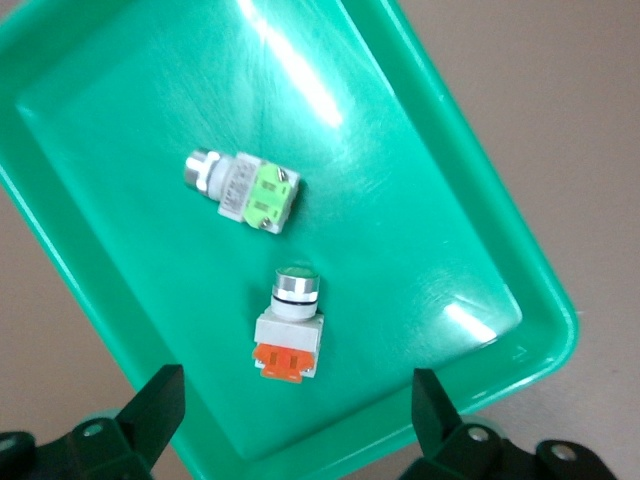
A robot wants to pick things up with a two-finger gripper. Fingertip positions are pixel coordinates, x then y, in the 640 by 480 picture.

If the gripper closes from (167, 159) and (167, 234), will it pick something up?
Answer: No

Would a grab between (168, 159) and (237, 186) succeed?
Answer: No

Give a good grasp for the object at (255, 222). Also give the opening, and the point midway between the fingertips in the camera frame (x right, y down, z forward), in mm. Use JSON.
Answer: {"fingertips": [[231, 232], [261, 139]], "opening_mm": 59, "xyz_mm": [-47, -35, 236]}

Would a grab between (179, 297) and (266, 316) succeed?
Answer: No

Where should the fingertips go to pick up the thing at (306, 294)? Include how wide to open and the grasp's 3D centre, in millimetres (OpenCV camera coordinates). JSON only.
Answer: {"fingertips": [[249, 309], [340, 325]], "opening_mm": 59, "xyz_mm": [-18, 46, 244]}

